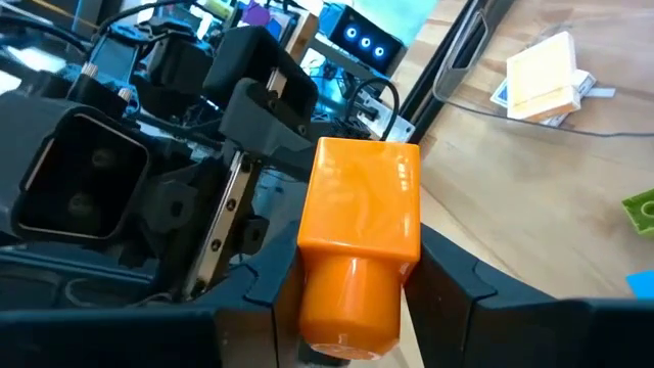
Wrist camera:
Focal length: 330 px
the orange plastic block seen at (363,204) depth from viewpoint	0.09 meters
measured depth of the point at (220,233)	0.16 meters
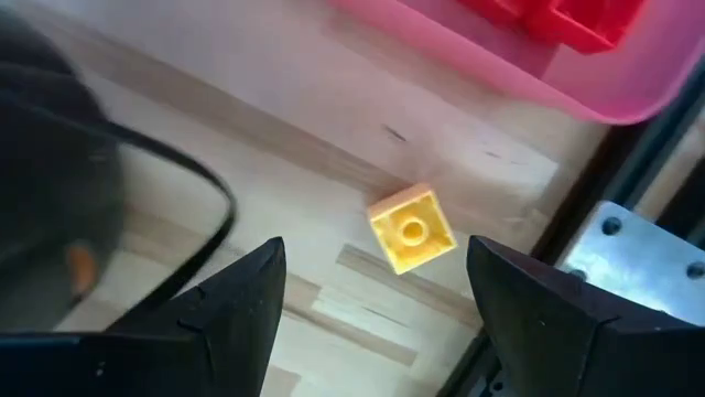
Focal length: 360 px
the point at (426,201) depth from viewpoint	0.17 meters
measured depth of the yellow block seen at (411,229)	0.17 meters
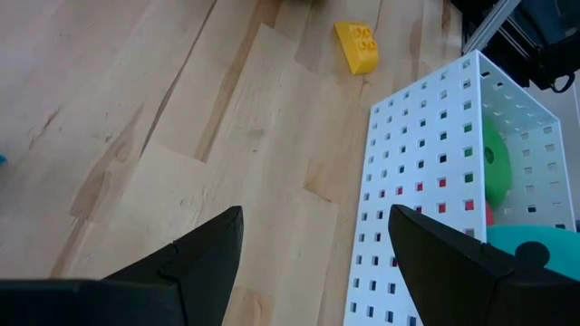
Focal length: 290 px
the white perforated tray seen at (426,172) depth from viewpoint	0.24 meters
measured depth of the point at (489,234)	0.20 meters
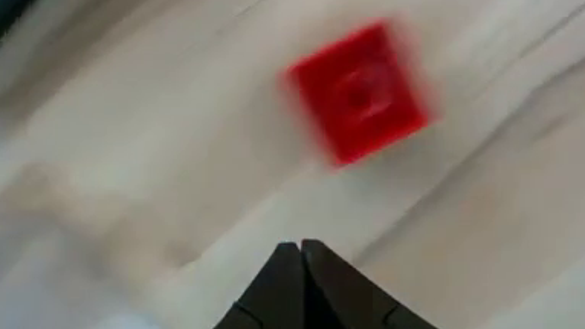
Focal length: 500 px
the point at (472,9) depth from viewpoint	0.15 meters
measured depth of the small red block seen at (361,91)	0.15 meters
